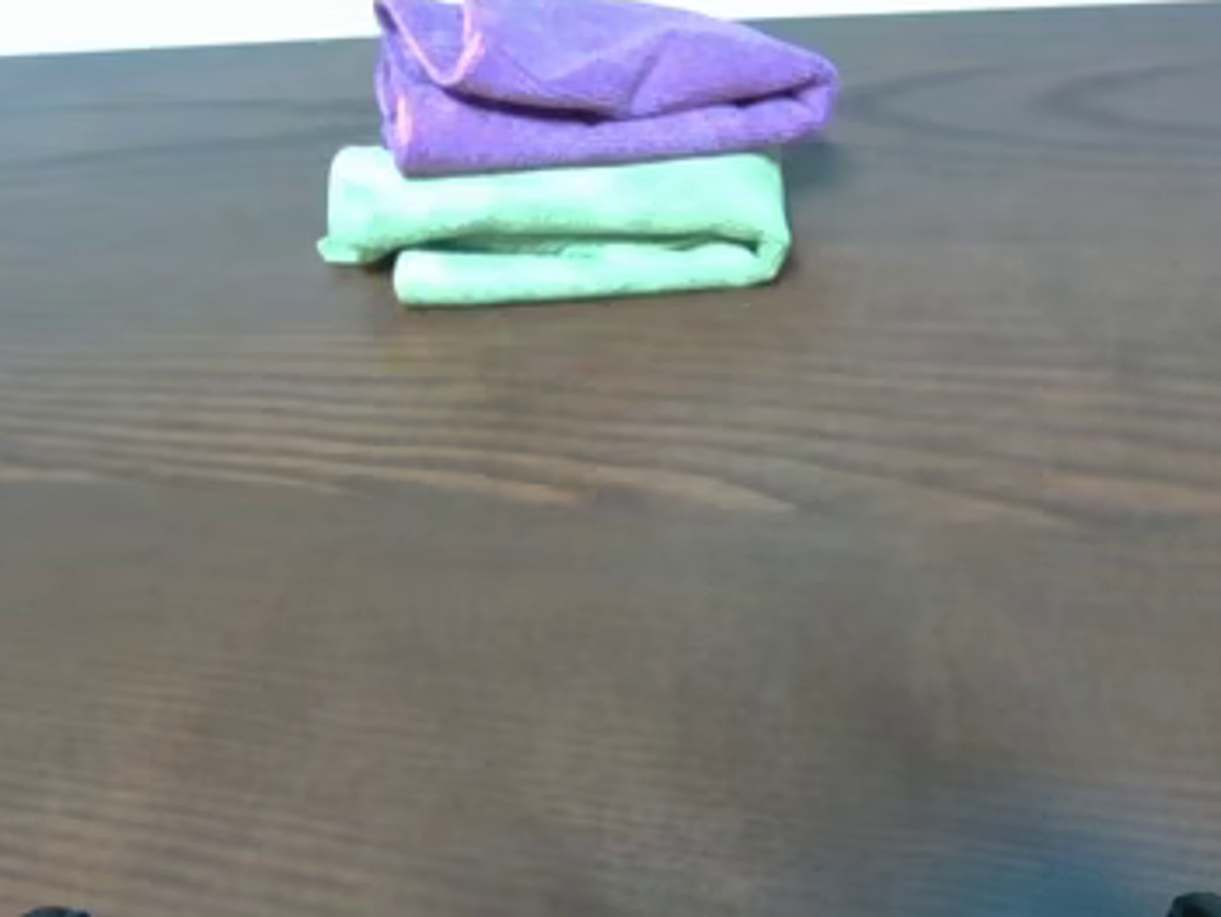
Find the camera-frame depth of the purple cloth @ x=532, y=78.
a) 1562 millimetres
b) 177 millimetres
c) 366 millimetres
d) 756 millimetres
c
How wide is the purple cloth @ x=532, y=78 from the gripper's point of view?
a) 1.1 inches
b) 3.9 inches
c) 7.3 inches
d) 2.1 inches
d
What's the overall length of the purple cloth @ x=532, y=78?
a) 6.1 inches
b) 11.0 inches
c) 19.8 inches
a
